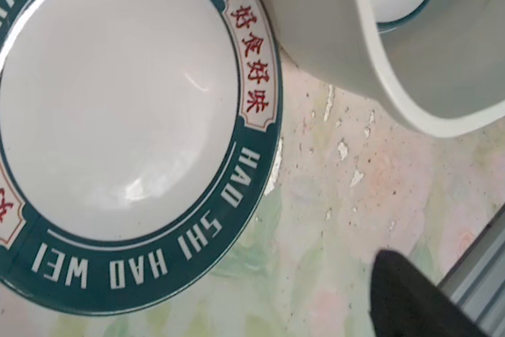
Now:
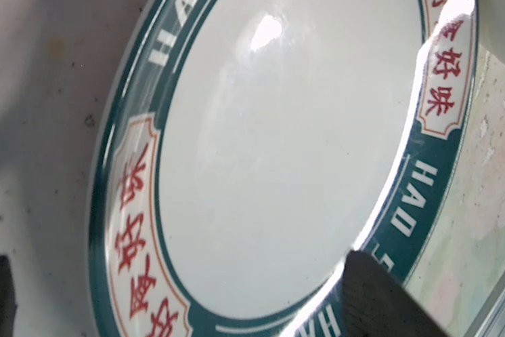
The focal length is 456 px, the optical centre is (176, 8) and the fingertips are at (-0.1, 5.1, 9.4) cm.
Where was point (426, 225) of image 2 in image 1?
[252, 199]
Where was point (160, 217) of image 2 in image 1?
out of view
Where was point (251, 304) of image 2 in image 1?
[83, 227]
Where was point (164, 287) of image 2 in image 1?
[2, 180]
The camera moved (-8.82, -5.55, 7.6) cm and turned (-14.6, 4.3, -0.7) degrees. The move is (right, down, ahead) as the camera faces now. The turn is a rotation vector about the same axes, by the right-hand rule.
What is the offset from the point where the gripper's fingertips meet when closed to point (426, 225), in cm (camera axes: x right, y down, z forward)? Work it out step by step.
In image 1: (252, 199)
Lens distortion: small
With the camera's turn undone = (252, 199) rotated by (14.6, -4.3, 0.7) degrees = (212, 73)
Shift in x = 212 - 426 = -214 px
Pixels from centre = 212 - 176 = 36 px
Depth = (focal length · move right - pixels from centre · move ahead) / shift = (456 · (-8.82) - 36 · 7.6) / (-214) = (-4021.92 - 273.6) / (-214) = -4295.52 / (-214) = 20.1 cm
Right of the camera ≈ 11.1 cm
Down from the camera ≈ 8.8 cm
From the fingertips = (right, down, depth) - fingertips = (11.1, 8.8, 20.1) - (-0.1, 5.1, 9.4) = (11.2, 3.7, 10.7) cm
Would closing now pinch that exact spot? no
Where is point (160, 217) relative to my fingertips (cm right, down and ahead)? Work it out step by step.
In image 1: out of view, so can't triangulate
Depth by eye ≈ 12.5 cm
Right of the camera ≈ -0.4 cm
Down from the camera ≈ 5.3 cm
From the fingertips = (right, down, depth) - fingertips = (-0.4, 5.3, 12.5) - (-0.1, 5.1, 9.4) = (-0.3, 0.2, 3.1) cm
Would closing now pinch that exact spot? no
